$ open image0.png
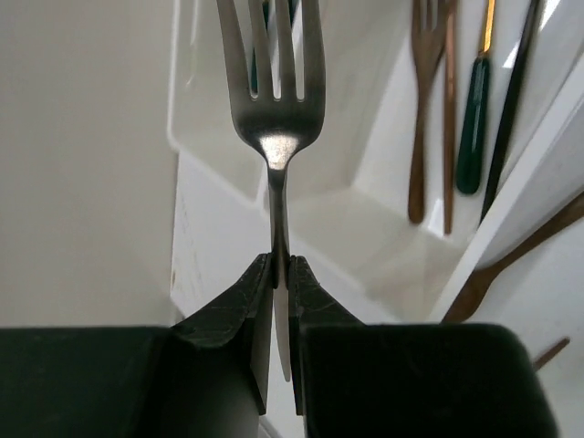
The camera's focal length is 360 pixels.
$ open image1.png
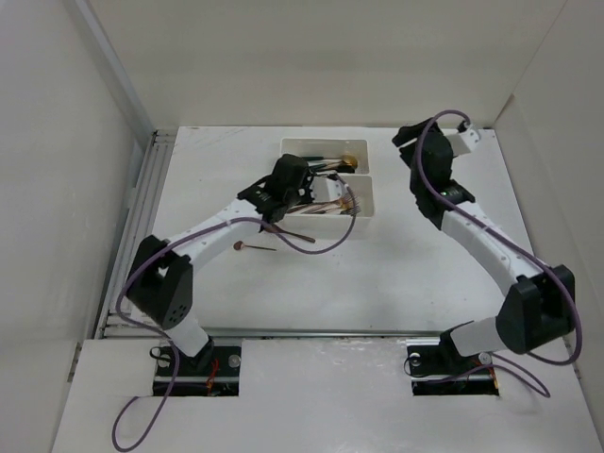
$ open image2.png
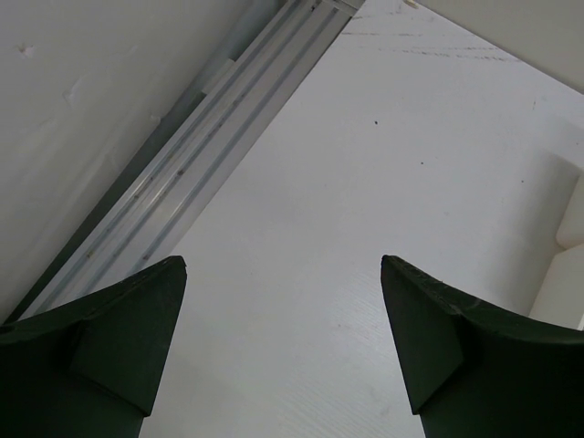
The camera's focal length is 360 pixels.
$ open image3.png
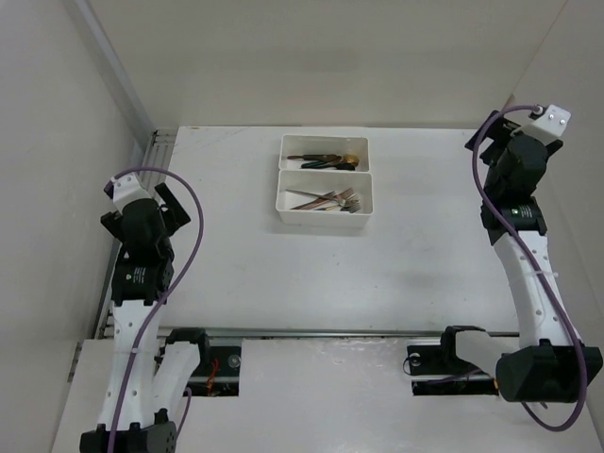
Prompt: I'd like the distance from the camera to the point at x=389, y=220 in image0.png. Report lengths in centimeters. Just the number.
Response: 25.9

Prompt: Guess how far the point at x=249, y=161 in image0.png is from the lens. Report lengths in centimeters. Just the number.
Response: 31.7

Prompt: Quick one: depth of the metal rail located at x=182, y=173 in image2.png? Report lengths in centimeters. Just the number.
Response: 44.4

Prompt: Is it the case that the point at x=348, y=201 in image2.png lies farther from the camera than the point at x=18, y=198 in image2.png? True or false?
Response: true

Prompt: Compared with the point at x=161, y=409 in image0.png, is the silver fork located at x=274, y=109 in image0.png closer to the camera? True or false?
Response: false

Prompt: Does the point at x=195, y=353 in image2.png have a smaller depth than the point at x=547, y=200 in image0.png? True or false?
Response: false

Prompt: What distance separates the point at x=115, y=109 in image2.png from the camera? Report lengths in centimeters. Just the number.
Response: 39.1

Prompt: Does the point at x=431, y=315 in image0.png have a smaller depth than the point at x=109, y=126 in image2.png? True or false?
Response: true

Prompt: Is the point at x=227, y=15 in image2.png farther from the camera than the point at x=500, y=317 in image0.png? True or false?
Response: true

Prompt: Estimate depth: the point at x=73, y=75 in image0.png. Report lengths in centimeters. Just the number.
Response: 37.8

